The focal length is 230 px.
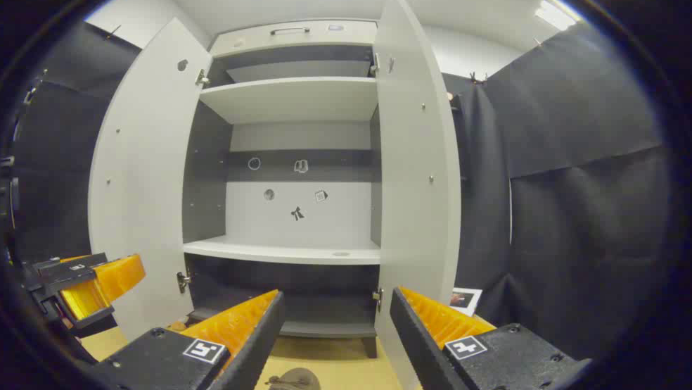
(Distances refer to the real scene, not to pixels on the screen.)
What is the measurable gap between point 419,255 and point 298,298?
48.9 cm

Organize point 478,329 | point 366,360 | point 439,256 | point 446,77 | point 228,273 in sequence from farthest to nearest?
point 446,77 > point 228,273 > point 366,360 > point 439,256 > point 478,329

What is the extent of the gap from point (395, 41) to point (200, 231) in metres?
0.67

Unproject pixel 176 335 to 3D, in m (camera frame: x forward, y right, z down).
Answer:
(0.058, -0.075, 0.071)

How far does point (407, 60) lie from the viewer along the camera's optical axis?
0.24 m

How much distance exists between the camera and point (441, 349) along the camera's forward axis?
0.228 ft

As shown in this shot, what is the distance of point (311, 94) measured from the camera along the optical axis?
53.3 centimetres

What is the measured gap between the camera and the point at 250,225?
68.5 cm

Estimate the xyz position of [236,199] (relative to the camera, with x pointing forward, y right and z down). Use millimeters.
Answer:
(689, -364, 15)

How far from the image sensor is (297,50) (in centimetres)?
50.7

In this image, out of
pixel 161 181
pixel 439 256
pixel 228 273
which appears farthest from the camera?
pixel 228 273

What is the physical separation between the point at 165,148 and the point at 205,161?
0.19m

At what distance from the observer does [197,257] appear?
18.62 inches

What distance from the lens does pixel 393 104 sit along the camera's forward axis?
338 mm

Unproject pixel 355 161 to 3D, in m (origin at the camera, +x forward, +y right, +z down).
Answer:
(0.710, 0.031, -0.121)

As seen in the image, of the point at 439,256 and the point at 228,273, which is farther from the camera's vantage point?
the point at 228,273

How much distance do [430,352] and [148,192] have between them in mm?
490

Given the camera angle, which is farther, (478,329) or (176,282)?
(176,282)

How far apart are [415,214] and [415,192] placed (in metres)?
0.03

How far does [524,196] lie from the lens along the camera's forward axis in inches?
33.23

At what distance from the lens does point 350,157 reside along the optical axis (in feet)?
2.33

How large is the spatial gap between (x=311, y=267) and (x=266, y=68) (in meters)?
0.75

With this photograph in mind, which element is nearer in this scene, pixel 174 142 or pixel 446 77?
pixel 174 142
